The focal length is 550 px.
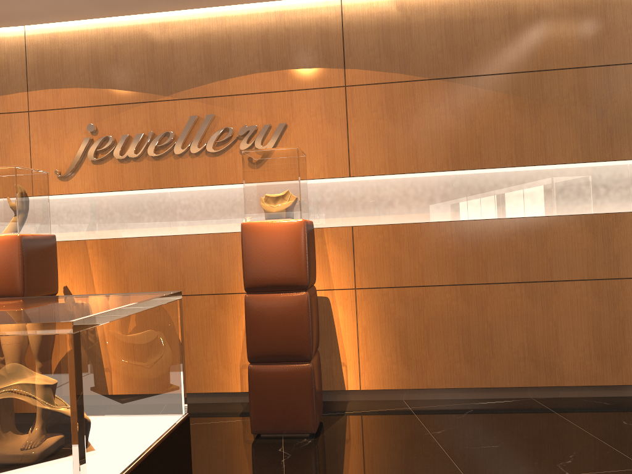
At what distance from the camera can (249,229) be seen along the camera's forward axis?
3.76 m

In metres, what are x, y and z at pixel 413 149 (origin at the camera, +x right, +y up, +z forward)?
(0.79, 0.71, 4.43)

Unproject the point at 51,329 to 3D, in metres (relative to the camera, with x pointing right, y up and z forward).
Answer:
(-0.52, -0.18, 1.07)

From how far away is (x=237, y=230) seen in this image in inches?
181

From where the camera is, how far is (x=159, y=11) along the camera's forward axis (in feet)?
14.9

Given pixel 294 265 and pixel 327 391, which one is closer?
pixel 294 265

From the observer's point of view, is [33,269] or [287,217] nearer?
[287,217]

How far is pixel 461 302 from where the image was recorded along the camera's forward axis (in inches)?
173

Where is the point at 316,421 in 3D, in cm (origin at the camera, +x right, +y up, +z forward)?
(1, -126, 375)

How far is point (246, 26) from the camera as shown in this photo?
458 cm

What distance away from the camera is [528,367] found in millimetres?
4340

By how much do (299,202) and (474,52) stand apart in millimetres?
1961

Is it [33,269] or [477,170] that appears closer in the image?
[33,269]

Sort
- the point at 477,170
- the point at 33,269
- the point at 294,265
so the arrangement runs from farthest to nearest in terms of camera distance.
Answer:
the point at 477,170 > the point at 33,269 > the point at 294,265

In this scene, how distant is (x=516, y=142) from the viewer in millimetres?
4344

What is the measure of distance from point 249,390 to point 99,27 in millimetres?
3335

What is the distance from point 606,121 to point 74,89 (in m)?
4.41

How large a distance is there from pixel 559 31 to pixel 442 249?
1.94 metres

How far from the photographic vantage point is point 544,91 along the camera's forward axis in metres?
4.32

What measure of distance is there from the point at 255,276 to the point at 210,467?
4.04 feet

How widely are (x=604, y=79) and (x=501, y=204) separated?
124 centimetres

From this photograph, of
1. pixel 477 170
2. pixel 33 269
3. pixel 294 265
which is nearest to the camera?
pixel 294 265

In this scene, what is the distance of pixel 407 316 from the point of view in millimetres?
4443
